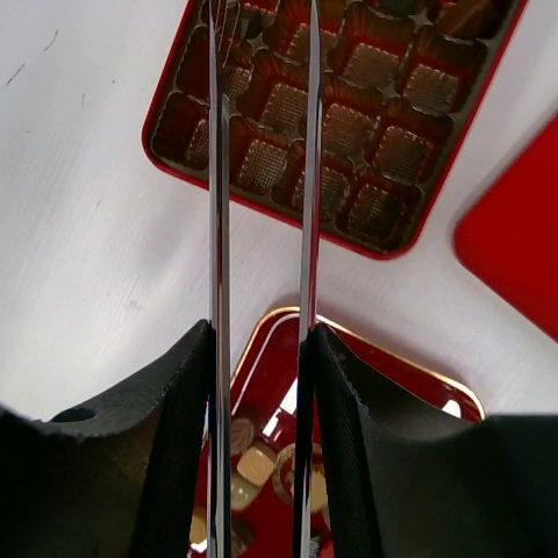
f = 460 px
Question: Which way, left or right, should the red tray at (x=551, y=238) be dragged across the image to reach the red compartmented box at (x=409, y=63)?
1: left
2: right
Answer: 1

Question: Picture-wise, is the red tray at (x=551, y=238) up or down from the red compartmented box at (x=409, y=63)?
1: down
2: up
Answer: 1

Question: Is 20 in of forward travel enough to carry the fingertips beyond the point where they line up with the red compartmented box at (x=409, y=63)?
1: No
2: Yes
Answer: 2

